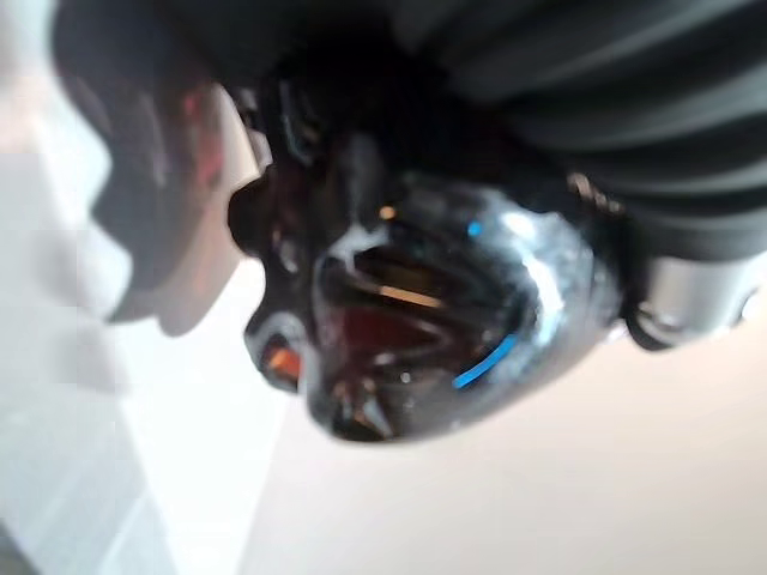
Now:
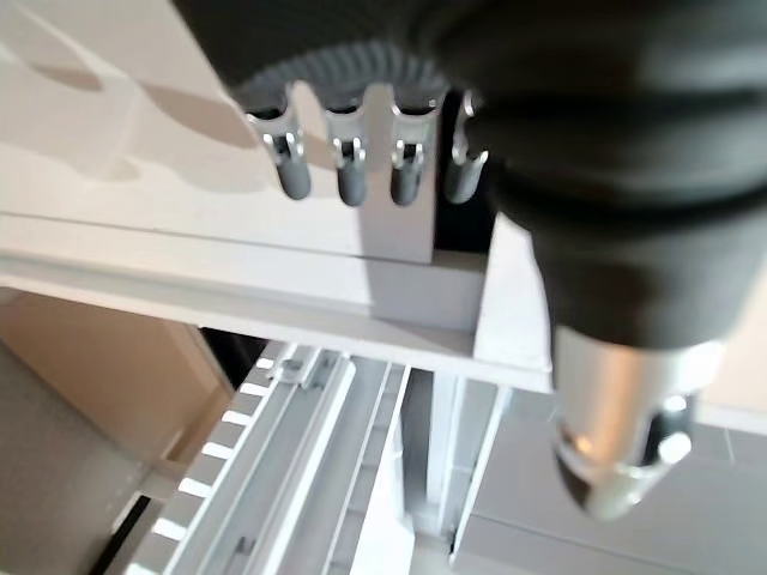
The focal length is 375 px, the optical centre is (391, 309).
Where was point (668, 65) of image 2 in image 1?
moved
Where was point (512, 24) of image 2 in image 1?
on the gripper
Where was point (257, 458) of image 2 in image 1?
out of view
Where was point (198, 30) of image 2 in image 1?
on the gripper
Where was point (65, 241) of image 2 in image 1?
out of view
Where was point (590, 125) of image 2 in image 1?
on the gripper
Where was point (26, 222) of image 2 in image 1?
out of view
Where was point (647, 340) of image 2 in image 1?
on the gripper
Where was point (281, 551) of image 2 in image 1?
out of view
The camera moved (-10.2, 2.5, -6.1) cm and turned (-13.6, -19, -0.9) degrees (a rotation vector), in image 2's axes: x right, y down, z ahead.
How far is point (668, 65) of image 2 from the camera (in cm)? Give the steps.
Match in image 1: it moved, so can't triangulate
Estimated depth ≈ 4.1 cm
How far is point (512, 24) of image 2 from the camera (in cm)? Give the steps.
Match in image 1: it moves with the camera, so can't triangulate
Estimated depth ≈ 4.7 cm
